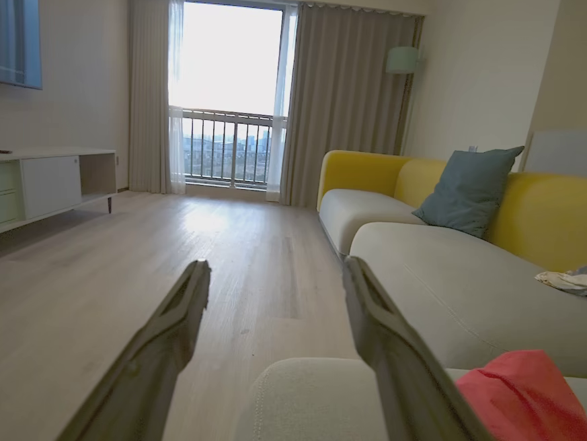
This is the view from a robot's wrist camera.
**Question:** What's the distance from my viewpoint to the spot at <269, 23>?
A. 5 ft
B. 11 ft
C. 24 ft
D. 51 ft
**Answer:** B. 11 ft

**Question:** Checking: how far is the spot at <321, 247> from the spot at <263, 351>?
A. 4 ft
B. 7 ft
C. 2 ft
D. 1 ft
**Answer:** A. 4 ft

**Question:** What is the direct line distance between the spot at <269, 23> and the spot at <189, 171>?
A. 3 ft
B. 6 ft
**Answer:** B. 6 ft

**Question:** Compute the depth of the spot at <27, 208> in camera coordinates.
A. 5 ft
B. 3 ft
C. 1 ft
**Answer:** A. 5 ft

